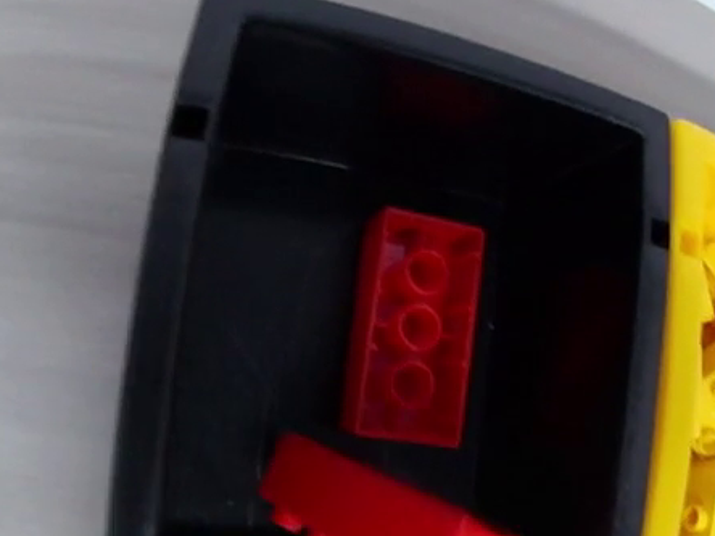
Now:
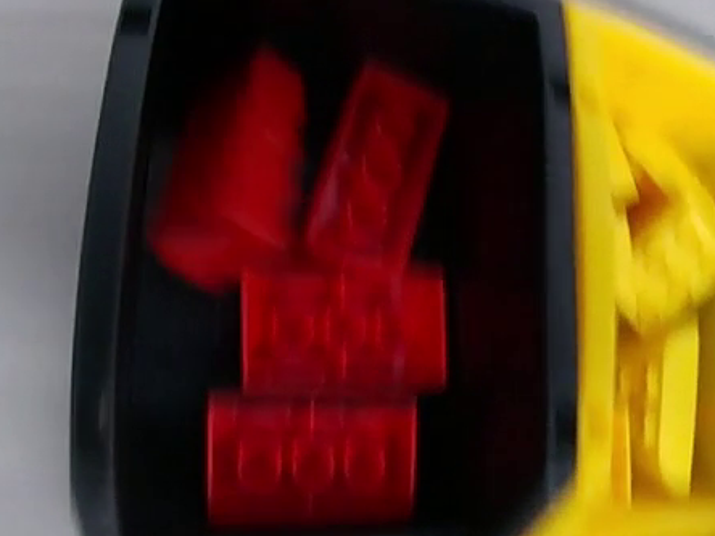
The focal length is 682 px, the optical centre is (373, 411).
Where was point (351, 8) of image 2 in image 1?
[438, 101]
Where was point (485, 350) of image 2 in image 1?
[544, 492]
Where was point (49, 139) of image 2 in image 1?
[90, 204]
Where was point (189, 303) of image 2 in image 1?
[233, 404]
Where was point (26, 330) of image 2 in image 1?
[56, 417]
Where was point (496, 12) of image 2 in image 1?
[598, 121]
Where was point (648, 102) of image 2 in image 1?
out of view
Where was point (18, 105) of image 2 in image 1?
[58, 161]
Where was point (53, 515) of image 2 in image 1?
out of view
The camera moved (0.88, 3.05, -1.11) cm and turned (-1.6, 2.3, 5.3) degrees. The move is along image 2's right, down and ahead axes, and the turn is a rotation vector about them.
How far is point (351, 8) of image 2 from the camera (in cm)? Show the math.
Same point in image 1: (438, 101)
Lens distortion: too large to triangulate
Depth by eye ≈ 16.4 cm
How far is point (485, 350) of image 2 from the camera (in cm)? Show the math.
Same point in image 1: (544, 492)
Lens distortion: small
With the camera's turn undone = (544, 492) rotated by (1.6, -2.3, -5.3) degrees = (521, 457)
Disparity in y = 457 − 350 = 107 px
Pixels from centre = 457 − 411 = 46 px
Depth = (focal length × move down − pixels from centre × move ahead) / disparity = (682 × 3.05 − 46 × (-1.11)) / 107 = (2080.1 − (-51.06)) / 107 = 2131.16 / 107 = 19.9 cm
